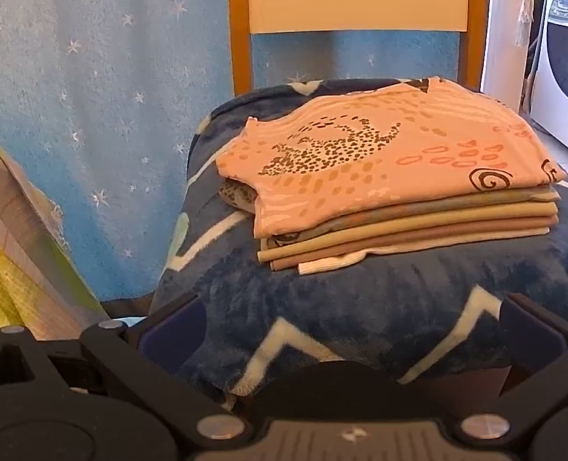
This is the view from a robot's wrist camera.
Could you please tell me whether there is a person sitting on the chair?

No, nobody is sitting on the chair.

For my depth test, please say which of point (479, 314) and point (65, 176) is the farther object.

Point (65, 176).

What's the length of the vector from point (76, 115) to the blue zigzag blanket @ (410, 305)?

21.9 in.

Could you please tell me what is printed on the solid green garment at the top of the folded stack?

The top garment is actually peach-orange, and it has spots, swirls and other shapes printed on it.

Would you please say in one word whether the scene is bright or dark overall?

Bright

